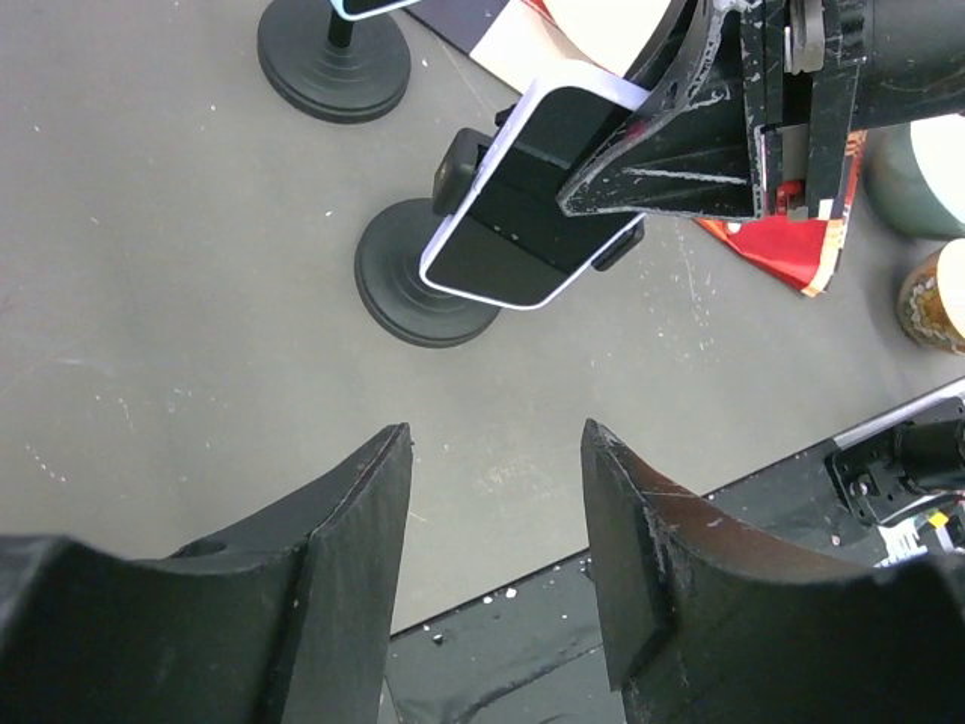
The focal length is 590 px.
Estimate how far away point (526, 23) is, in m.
0.52
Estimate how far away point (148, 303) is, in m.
0.37
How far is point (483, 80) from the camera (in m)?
0.49
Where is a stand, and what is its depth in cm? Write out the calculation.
Location: (343, 71)
Opposite edges: (259, 43), (408, 81)
Size in the image = √((408 − 259)² + (81 − 43)²) = 154 px
Physical size ≈ 10.8 cm
Distance from the camera = focal length × physical size / size in the image = 590 × 10.8 / 154 = 41.4 cm
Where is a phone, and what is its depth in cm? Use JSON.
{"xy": [507, 249], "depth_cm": 28.9}
